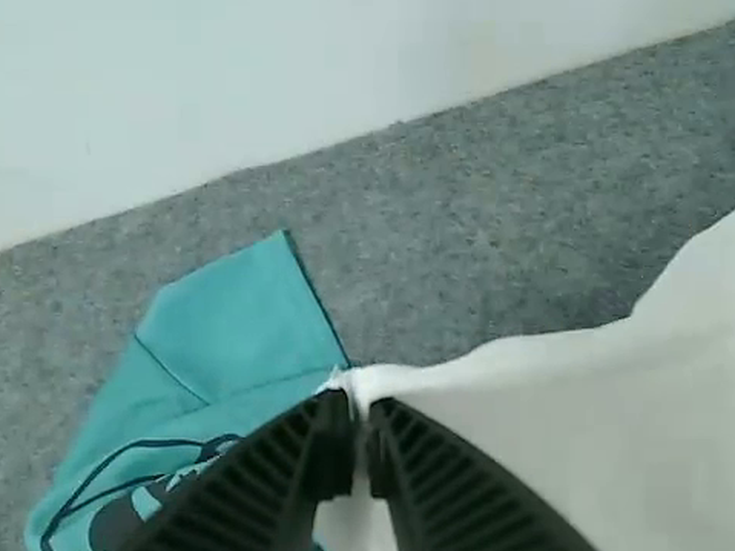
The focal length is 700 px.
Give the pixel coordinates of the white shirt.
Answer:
(672, 428)

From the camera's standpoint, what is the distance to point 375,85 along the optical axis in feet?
1.140

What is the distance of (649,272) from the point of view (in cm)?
29.5

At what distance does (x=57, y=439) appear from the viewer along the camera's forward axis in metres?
0.328

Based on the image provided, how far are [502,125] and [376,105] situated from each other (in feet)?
0.210

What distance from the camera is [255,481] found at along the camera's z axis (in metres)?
0.105

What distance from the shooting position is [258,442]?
0.114 m

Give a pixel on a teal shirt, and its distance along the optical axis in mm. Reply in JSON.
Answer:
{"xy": [200, 384], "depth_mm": 319}

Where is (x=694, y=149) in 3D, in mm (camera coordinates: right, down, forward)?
(146, -56, 311)

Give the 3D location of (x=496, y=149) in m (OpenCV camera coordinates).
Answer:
(0.059, -0.058, 0.322)

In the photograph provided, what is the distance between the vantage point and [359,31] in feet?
1.149

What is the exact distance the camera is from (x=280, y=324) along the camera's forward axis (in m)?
0.321

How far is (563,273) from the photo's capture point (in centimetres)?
29.9

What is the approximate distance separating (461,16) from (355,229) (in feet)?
0.402

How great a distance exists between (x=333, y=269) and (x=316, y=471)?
0.199 m

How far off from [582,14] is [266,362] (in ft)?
0.743
